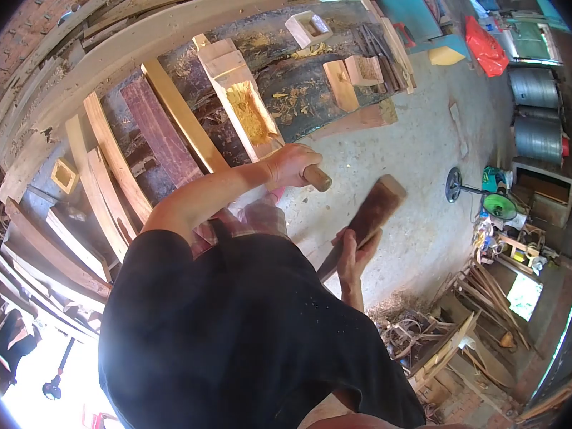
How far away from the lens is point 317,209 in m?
1.407

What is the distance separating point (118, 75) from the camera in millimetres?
542

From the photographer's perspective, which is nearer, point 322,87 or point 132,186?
point 132,186

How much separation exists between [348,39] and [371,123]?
1.105 feet

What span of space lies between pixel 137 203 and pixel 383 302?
2.255 metres

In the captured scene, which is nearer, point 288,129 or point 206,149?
point 206,149

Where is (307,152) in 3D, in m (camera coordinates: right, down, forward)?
(0.039, -0.115, 0.398)

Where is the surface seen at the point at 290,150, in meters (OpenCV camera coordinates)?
(0.008, -0.122, 0.411)

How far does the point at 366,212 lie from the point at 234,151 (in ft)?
1.151

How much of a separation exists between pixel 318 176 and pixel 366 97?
0.392 meters

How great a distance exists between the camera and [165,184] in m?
0.479

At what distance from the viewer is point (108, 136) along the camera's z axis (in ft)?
1.253

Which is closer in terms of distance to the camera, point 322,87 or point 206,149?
point 206,149

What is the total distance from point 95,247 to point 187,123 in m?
0.425

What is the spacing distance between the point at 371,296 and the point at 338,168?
129.2cm

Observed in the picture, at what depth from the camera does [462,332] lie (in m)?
1.268

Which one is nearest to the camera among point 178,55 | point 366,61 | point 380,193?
point 380,193

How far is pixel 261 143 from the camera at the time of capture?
0.491 meters

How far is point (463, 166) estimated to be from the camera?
6.346 feet

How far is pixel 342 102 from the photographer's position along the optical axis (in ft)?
1.786

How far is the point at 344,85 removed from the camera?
20.88 inches

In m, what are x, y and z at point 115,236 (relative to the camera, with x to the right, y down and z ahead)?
(-0.445, 0.056, 0.448)

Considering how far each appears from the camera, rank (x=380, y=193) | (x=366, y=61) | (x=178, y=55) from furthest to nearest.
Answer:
(x=366, y=61) > (x=178, y=55) > (x=380, y=193)
